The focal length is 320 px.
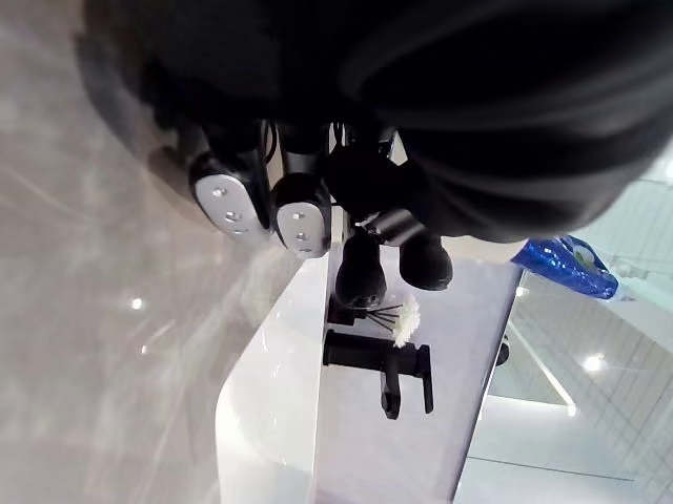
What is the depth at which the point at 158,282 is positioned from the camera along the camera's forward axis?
0.339 ft

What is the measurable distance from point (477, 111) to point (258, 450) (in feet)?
1.84

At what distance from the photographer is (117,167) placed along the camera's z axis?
8.6cm

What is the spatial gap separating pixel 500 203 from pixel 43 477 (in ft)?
0.38

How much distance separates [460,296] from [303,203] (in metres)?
0.51

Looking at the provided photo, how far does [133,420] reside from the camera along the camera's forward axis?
0.316 feet

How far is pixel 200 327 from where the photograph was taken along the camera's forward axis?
12.5 centimetres

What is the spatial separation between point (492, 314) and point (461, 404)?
0.20 meters

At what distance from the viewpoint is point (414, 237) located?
3.57 inches

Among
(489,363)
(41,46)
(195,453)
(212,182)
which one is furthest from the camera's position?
(489,363)

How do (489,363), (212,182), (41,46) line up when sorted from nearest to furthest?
(41,46), (212,182), (489,363)

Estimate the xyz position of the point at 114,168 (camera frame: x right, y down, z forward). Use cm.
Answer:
(-6.3, -2.6, 8.5)

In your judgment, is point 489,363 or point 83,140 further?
point 489,363

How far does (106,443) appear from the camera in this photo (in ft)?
0.29

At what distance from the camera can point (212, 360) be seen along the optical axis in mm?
138

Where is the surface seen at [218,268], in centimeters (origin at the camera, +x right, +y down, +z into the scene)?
(-5.3, 0.2, 13.0)

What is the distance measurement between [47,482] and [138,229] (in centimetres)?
6.6

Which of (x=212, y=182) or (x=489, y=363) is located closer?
(x=212, y=182)

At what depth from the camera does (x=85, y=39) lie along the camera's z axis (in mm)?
67

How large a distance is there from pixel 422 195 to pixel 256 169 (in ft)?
0.17

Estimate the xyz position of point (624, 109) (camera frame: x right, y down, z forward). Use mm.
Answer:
(41, -23, 46)

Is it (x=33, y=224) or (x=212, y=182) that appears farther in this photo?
(x=212, y=182)

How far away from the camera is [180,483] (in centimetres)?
13.1
